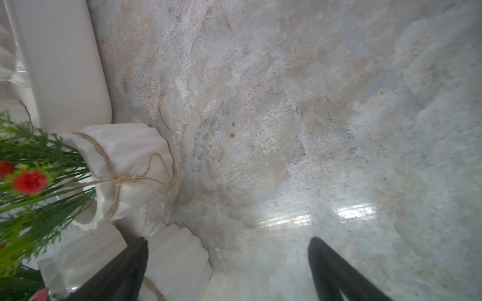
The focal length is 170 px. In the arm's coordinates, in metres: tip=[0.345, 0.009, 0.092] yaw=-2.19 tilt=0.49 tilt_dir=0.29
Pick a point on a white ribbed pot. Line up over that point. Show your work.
White ribbed pot: at (129, 142)
Where the gripper would land: (266, 188)
Gap right in the image ≈ -0.133 m
Gap up in the image ≈ 0.043 m
Image right, in the arm's axes = (cos(yaw), sin(yaw)) = (cos(-2.19), sin(-2.19)) = (-0.580, -0.814)
Image up, in the arm's axes = (-sin(yaw), cos(yaw)) = (0.814, -0.580)
Move = gap right × image right + gap up × image up = -0.133 × (-0.580, -0.814) + 0.043 × (0.814, -0.580) = (0.112, 0.083) m
Target = tip + move = (0.345, 0.009) + (0.112, 0.083) = (0.457, 0.092) m
Distance to move = √(0.112² + 0.083²) = 0.139 m
Lined up already (within 0.02 m)? 0.139 ≥ 0.02, so no
